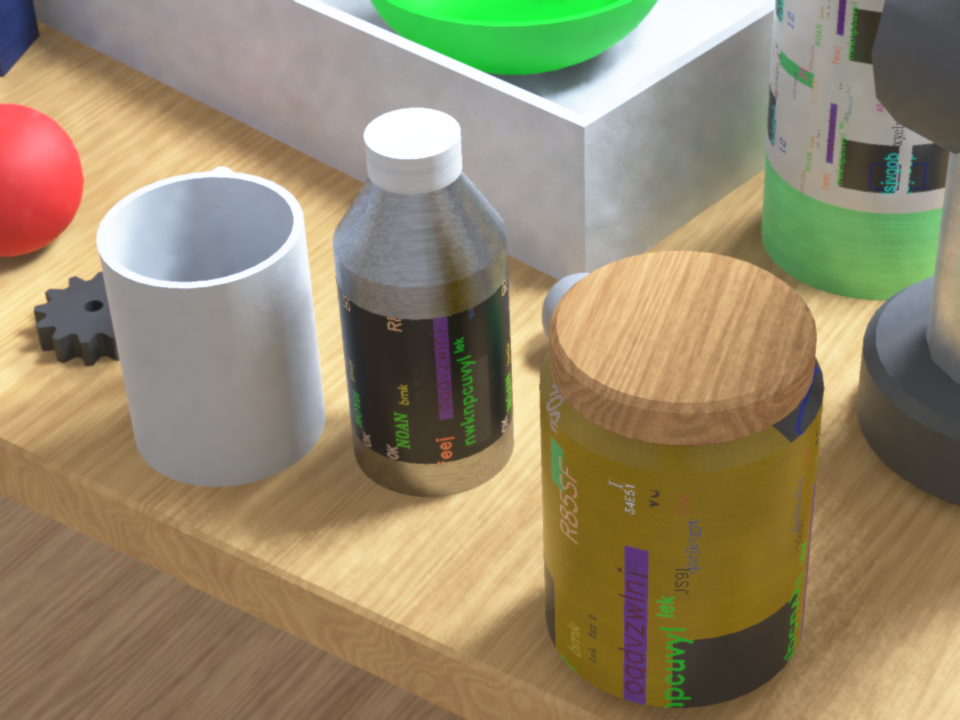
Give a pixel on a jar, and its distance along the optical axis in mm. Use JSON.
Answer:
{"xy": [678, 476], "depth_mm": 521}

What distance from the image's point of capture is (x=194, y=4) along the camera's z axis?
847mm

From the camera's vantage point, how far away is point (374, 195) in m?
0.61

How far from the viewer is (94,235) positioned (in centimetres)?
79.9

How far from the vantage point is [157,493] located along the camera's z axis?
0.67m

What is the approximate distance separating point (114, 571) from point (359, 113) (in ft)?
3.87

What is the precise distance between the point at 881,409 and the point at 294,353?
19.9cm

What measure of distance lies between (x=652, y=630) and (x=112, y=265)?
21.4 cm

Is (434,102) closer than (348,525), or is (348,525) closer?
(348,525)

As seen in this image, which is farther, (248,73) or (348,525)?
(248,73)

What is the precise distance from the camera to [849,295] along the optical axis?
0.74 meters

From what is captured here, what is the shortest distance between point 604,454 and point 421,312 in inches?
4.37

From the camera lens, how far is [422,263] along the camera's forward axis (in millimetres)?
609

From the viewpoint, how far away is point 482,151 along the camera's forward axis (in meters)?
0.76

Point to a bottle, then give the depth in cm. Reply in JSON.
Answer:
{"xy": [424, 313], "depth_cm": 61.6}

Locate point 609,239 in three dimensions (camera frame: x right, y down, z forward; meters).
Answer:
(0.050, -0.047, 0.751)

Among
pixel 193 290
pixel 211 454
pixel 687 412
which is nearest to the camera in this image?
pixel 687 412

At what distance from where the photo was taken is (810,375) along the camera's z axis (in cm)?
53.3

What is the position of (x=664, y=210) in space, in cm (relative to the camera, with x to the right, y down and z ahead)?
(7.3, -5.9, 77.2)
